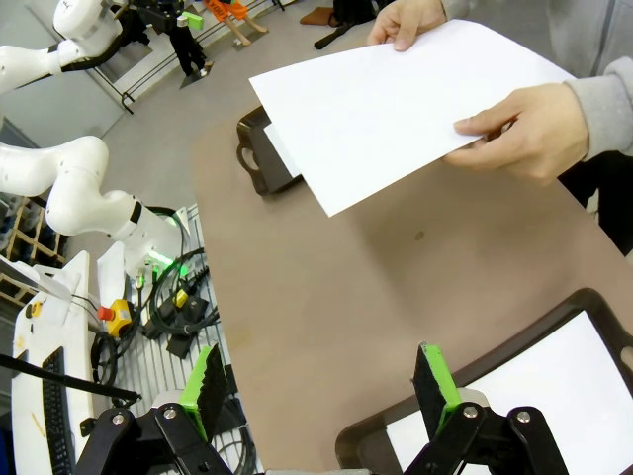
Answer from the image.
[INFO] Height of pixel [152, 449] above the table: 391 mm
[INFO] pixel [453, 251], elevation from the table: 0 mm
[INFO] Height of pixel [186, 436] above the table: 394 mm
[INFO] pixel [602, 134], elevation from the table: 228 mm
